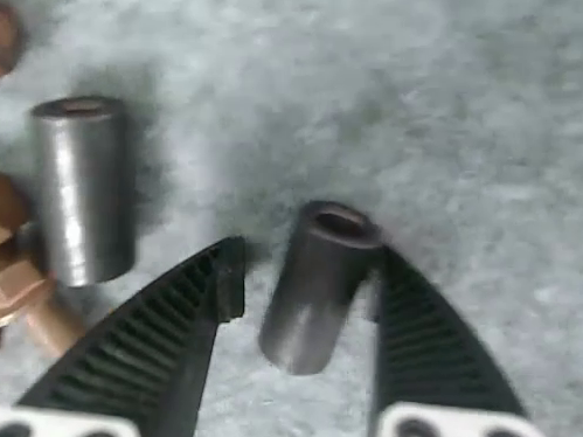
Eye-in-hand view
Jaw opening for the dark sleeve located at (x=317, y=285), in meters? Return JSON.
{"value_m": 0.016}
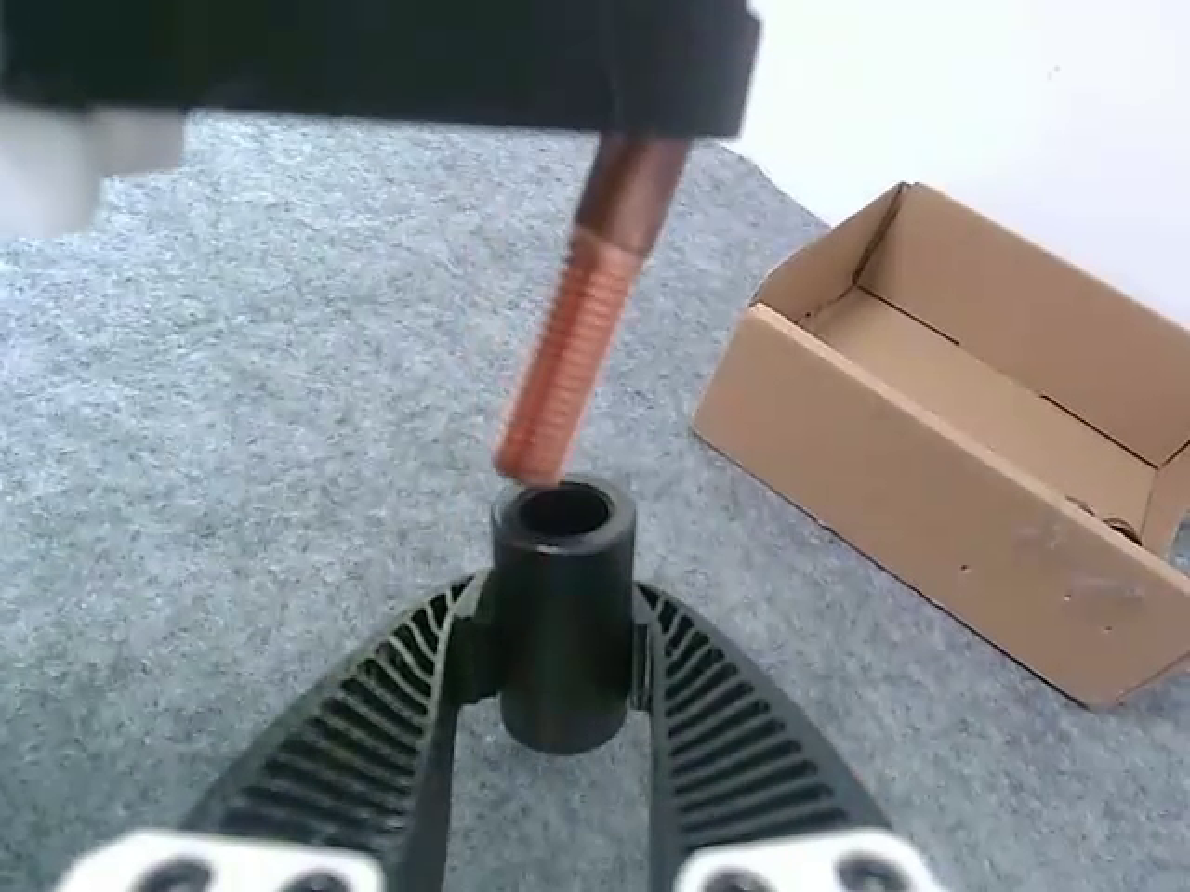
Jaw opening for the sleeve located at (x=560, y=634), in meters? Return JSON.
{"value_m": 0.021}
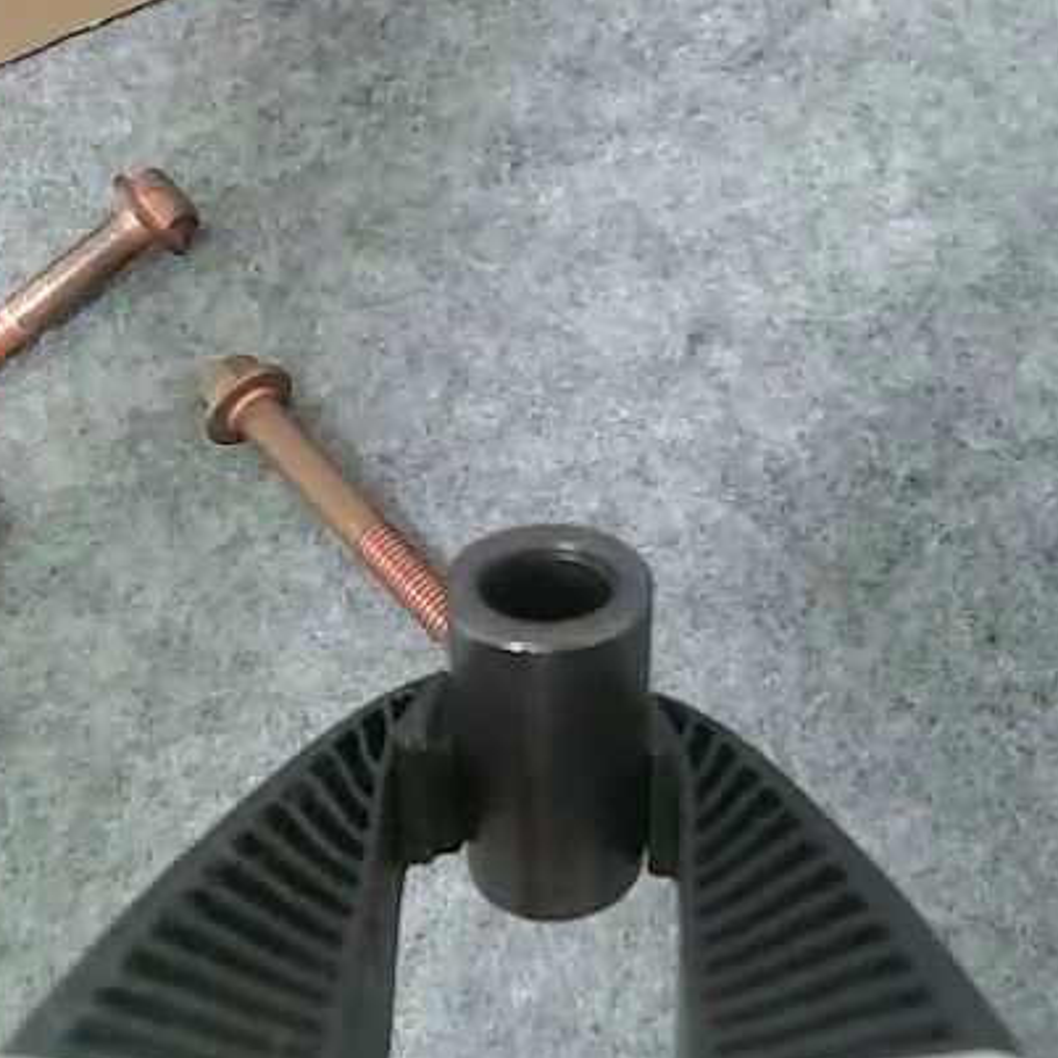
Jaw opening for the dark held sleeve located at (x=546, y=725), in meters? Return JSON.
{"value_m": 0.020}
